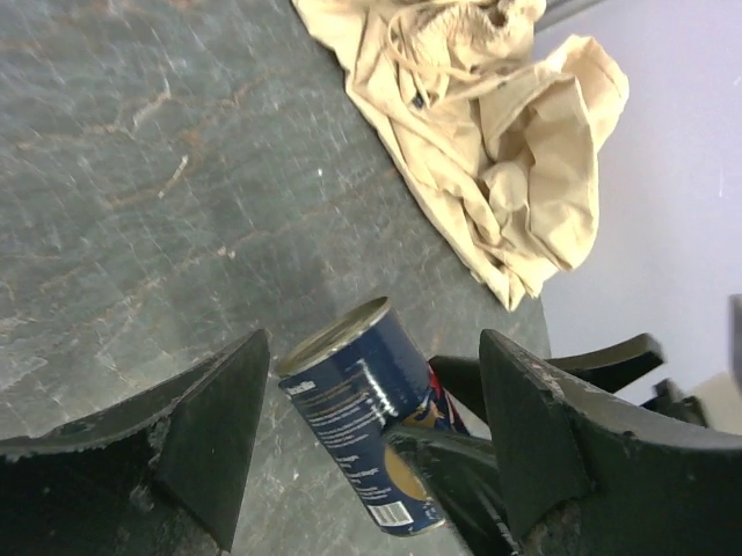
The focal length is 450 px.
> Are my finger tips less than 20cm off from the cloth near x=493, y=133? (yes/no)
No.
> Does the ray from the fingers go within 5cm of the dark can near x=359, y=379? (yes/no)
No.
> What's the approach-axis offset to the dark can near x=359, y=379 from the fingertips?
0.018m.
